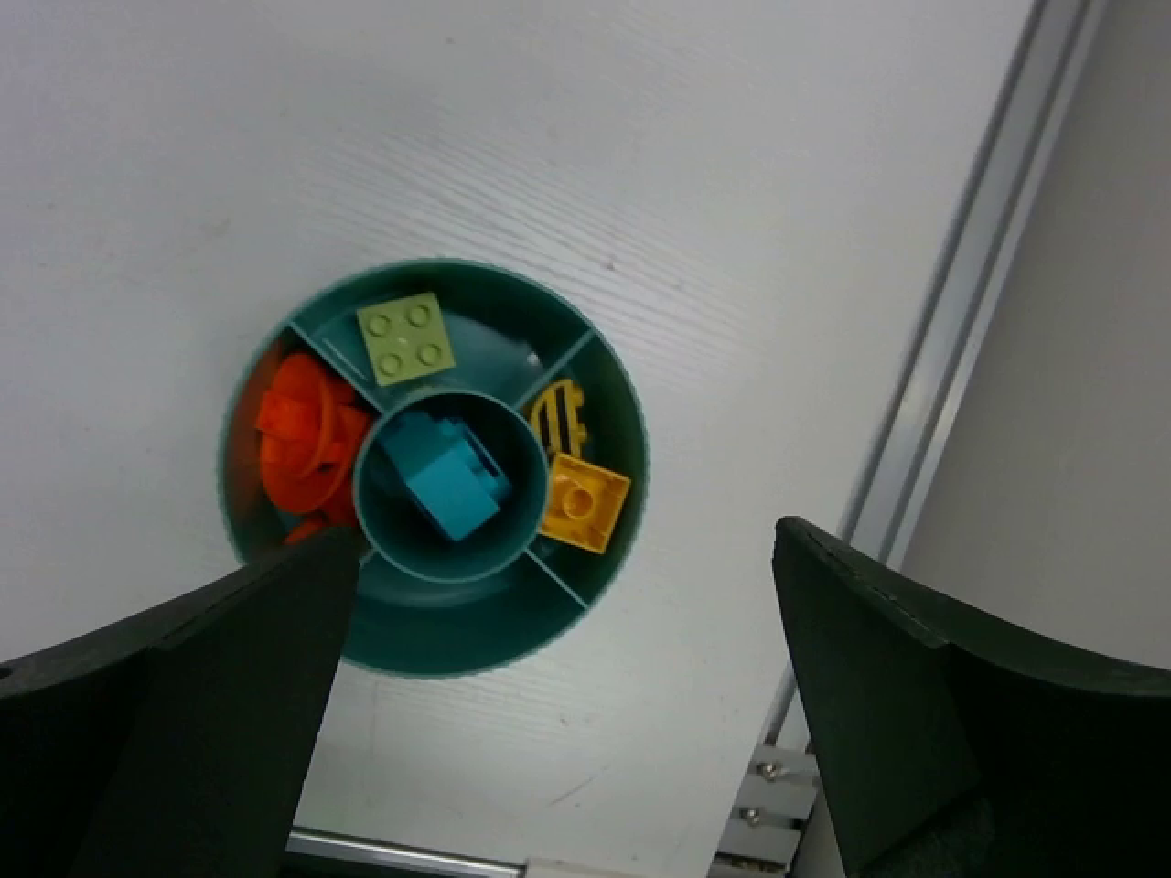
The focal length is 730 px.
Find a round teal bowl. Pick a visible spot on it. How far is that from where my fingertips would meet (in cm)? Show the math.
Where the fingertips would meet: pixel (563, 538), depth ~ 14.9 cm
Round teal bowl: pixel (445, 608), depth ~ 31.6 cm
Ahead = object depth - fingertip depth = 31.6 - 14.9 = 16.7 cm
Right of the fingertips ~ -5.8 cm
Down from the fingertips ~ 5.2 cm
Total distance = sqrt(ahead**2 + right**2 + down**2) = sqrt(16.7**2 + (-5.8)**2 + 5.2**2) = 18.4 cm
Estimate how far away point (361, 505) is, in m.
0.226
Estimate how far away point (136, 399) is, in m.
0.308
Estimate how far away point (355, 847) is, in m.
0.358
